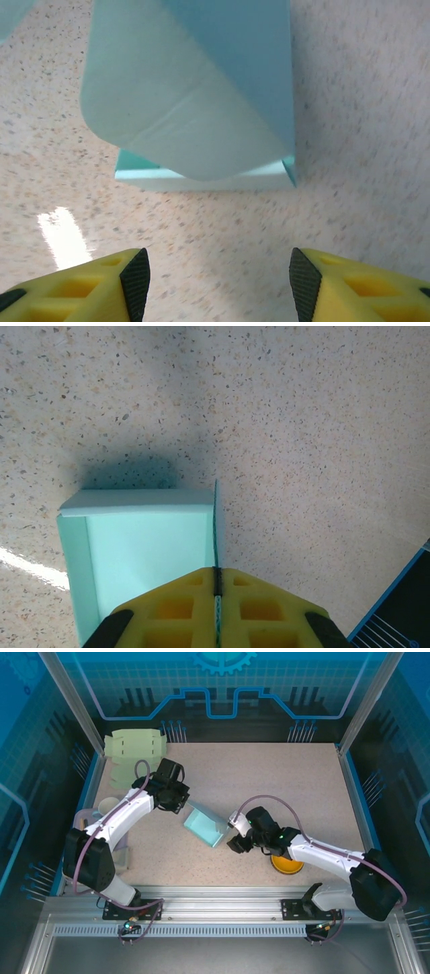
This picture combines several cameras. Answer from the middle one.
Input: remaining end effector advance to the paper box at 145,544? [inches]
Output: approximately 4.3 inches
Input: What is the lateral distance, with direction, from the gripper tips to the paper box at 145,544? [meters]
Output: 0.063 meters left
